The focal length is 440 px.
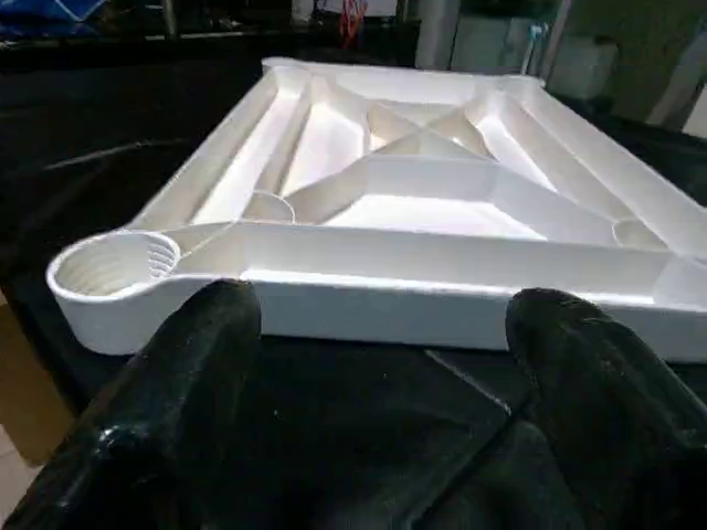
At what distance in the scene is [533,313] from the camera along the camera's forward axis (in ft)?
0.290

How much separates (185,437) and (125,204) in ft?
0.940

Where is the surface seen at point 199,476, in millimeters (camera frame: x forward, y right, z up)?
(65, -23, -32)

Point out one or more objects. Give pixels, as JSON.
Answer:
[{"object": "empty corner socket", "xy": [111, 272]}]

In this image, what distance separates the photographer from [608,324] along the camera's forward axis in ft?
0.251

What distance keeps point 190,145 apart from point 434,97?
0.287 metres

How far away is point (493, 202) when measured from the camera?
0.323 meters

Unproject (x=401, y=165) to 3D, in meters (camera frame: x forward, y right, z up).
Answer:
(0.317, 0.035, 0.073)

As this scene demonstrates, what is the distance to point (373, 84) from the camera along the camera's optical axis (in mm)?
510

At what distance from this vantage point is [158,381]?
0.208 feet

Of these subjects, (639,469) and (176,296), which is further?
(176,296)

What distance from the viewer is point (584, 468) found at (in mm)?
71

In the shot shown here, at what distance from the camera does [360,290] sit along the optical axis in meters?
0.183

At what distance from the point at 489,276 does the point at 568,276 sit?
39 mm

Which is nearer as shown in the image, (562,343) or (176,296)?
(562,343)

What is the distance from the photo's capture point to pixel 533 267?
214mm

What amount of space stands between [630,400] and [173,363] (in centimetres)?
6.9
